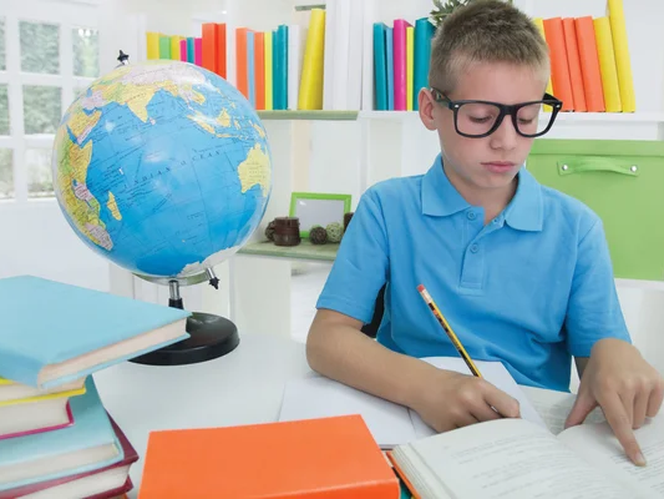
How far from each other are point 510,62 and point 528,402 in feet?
1.84

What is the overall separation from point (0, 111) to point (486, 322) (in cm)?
362

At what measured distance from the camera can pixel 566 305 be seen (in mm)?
1090

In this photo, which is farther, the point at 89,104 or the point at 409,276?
the point at 409,276

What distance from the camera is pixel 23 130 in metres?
3.76

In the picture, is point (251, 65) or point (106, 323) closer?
point (106, 323)

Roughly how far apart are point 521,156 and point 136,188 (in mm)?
628

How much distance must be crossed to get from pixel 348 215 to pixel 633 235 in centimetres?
92

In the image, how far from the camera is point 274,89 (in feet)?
6.82

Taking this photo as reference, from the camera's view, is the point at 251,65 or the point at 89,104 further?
the point at 251,65

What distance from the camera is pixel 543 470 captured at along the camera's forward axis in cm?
54

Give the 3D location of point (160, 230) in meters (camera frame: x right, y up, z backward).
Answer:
(-0.27, 0.03, -0.94)

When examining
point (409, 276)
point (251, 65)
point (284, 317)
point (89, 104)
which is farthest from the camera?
point (284, 317)

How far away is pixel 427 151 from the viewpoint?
8.17ft

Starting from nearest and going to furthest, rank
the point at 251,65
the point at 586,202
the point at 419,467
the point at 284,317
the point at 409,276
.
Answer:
the point at 419,467 → the point at 409,276 → the point at 586,202 → the point at 251,65 → the point at 284,317

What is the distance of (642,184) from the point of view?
1668mm

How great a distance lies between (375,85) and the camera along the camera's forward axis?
6.41ft

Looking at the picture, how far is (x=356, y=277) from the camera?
3.62 ft

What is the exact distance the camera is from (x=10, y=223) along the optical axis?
383cm

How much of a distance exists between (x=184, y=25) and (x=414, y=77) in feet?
3.70

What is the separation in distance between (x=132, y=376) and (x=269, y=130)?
148 centimetres

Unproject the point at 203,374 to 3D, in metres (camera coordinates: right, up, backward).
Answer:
(-0.21, -0.20, -0.96)

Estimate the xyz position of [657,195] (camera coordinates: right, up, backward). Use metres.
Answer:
(0.92, 0.15, -1.67)
